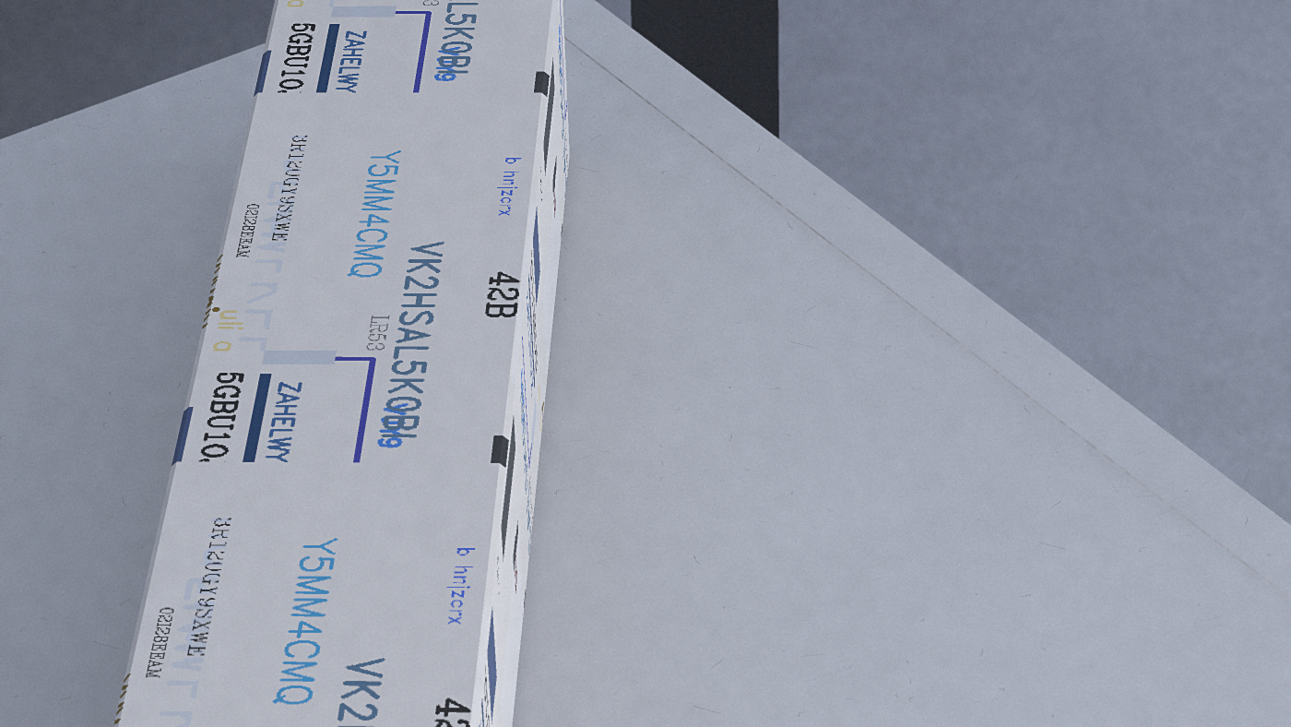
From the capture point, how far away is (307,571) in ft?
1.665

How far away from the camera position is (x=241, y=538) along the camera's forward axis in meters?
0.513

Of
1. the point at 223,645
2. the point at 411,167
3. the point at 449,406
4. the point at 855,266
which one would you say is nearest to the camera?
the point at 223,645

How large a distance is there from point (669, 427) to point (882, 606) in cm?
5.2

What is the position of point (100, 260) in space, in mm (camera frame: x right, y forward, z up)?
(-87, 630, 16)

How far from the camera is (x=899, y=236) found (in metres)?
0.629

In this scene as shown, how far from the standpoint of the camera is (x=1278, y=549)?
0.564m

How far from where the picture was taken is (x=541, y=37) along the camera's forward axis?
2.004 ft

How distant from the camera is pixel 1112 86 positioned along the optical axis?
9.064ft

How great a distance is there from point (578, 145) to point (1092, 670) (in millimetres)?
153

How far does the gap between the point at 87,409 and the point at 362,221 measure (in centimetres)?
5.9

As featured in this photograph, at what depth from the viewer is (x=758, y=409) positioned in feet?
1.950

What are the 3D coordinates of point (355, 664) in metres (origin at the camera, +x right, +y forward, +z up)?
(-0.036, 0.492, -0.038)

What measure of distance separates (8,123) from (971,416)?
223.1 centimetres

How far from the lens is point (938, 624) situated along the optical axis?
1.815 feet

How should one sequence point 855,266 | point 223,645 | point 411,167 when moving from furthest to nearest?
point 855,266 → point 411,167 → point 223,645

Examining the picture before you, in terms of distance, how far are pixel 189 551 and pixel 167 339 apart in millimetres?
106

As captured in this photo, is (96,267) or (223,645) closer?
(223,645)

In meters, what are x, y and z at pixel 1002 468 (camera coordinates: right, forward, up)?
(0.053, 0.581, -0.015)

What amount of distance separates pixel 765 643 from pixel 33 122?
2263 mm

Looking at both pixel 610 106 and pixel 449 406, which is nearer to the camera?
pixel 449 406

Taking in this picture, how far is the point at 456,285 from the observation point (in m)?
0.558
